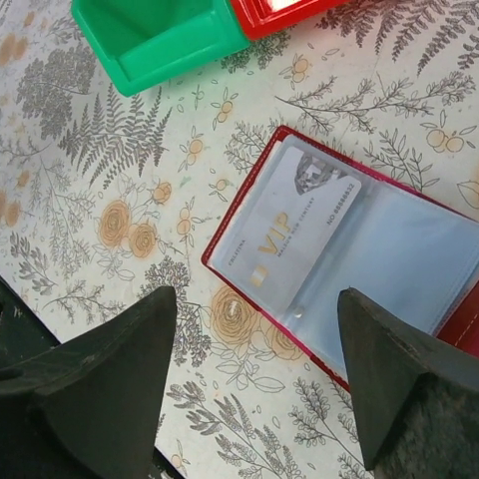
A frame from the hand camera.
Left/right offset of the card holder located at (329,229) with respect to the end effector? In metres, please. Right: 0.039 m
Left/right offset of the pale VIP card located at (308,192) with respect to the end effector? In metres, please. Right: 0.029 m
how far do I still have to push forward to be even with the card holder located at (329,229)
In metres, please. Approx. 0.074 m
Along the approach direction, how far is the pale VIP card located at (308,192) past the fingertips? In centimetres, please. Approx. 9.8 cm
